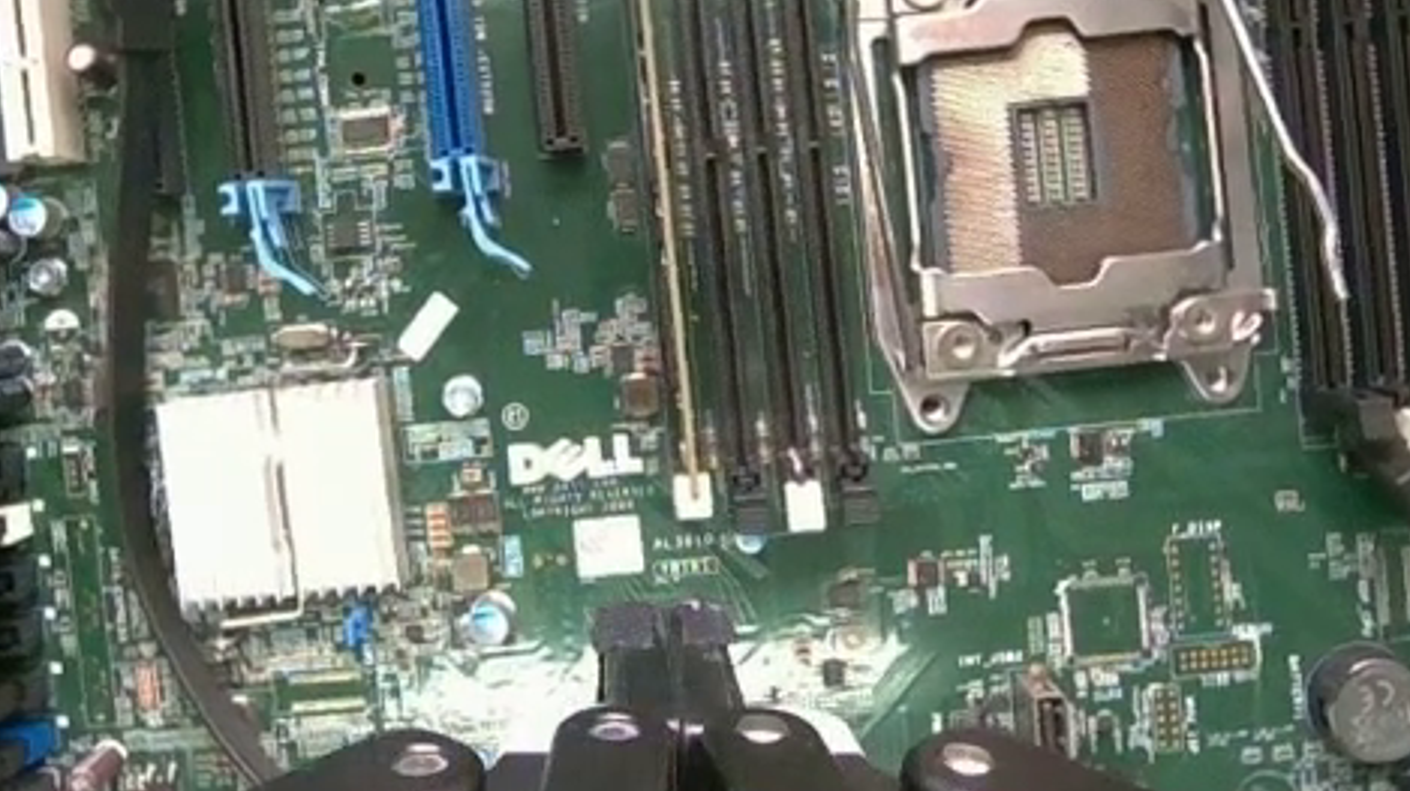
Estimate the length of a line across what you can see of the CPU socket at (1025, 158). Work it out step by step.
Actual span ≈ 7.7 cm
Opposite edges: (856, 176), (1248, 135)
Apparent span = √((1248 - 856)² + (176 - 135)²) = 394 px
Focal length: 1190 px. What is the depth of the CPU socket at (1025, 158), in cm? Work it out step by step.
Depth = focal length · actual span / apparent span = 1190 · 7.7 / 394 = 23.3 cm
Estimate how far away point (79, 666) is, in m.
0.24
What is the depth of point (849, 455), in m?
0.23
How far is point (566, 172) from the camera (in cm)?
23.7
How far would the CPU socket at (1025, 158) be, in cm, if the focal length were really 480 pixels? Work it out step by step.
Depth = focal length · actual span / apparent span = 480 · 7.7 / 394 = 9.4 cm
